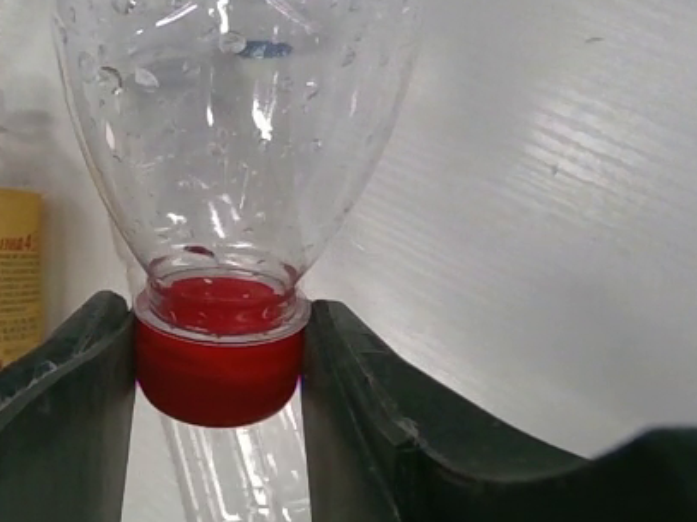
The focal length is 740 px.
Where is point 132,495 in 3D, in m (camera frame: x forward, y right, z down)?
(0.311, -0.093, 0.101)

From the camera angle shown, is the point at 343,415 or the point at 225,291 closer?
the point at 343,415

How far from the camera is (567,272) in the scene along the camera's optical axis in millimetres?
268

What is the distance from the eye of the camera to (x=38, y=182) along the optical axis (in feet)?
1.059

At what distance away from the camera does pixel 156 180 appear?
5.02 inches

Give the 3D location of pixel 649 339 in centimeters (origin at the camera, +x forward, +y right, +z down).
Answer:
(26.2, 9.7, 2.5)

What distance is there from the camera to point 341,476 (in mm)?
96

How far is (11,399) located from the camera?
86 millimetres

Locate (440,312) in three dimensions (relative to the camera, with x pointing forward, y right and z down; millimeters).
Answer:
(279, 32, 18)

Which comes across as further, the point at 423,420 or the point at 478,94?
the point at 478,94

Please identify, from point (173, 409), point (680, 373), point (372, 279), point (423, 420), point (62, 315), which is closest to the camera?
point (423, 420)

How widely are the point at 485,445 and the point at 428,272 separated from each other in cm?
20.2

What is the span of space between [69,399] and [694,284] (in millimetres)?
224

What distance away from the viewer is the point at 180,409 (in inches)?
4.99

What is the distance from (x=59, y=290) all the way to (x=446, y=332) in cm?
17.0

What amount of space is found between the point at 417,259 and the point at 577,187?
0.197ft

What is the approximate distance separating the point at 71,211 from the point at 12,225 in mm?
39

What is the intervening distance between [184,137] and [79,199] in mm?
216

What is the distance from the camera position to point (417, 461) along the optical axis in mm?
70

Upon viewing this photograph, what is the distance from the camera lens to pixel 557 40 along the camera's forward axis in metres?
0.267

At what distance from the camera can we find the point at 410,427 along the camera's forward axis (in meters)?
0.085

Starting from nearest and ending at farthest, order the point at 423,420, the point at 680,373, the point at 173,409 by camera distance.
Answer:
the point at 423,420, the point at 173,409, the point at 680,373

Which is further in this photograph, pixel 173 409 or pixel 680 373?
pixel 680 373
